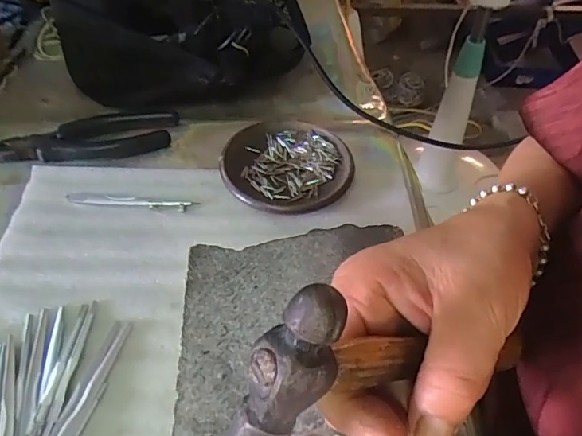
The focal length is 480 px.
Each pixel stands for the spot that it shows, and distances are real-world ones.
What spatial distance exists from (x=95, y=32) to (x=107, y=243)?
222mm

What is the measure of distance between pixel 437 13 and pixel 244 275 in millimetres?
1450

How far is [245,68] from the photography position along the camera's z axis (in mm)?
514

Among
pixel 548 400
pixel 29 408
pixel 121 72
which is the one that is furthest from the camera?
pixel 121 72

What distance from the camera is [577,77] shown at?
310mm

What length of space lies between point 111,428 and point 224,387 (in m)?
0.089

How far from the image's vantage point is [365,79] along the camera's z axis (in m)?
0.559

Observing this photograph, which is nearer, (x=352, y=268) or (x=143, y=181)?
(x=352, y=268)

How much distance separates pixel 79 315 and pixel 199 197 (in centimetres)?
13.0

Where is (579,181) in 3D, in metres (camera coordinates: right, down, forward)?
(0.167, -0.021, 0.270)

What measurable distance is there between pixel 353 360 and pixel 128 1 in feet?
1.550

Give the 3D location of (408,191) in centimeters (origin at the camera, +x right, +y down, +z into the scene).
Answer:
(10.4, -2.4, 42.1)

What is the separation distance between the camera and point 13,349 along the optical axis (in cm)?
32.0

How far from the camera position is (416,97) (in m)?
1.318

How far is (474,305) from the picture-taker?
170mm

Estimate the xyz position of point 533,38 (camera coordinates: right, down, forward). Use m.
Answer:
(0.713, -0.527, 1.374)

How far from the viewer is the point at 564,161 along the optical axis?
28.3 cm

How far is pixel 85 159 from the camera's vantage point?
430 mm

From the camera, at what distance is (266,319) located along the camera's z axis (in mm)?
282

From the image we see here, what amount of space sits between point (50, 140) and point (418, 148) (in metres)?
0.983

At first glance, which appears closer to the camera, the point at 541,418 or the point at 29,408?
the point at 541,418

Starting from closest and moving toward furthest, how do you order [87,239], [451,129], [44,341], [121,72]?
[44,341]
[87,239]
[121,72]
[451,129]

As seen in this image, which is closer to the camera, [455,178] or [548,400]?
[548,400]
